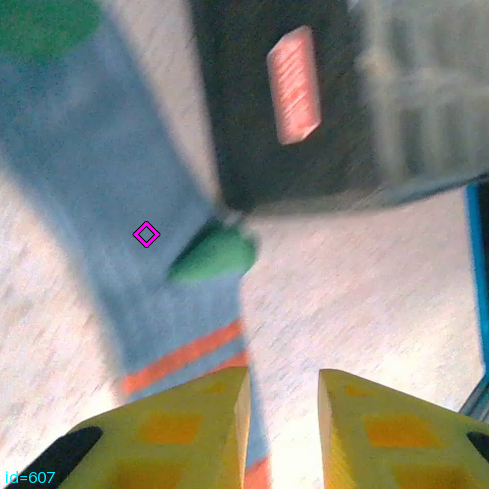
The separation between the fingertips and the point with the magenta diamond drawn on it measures 135 millimeters.
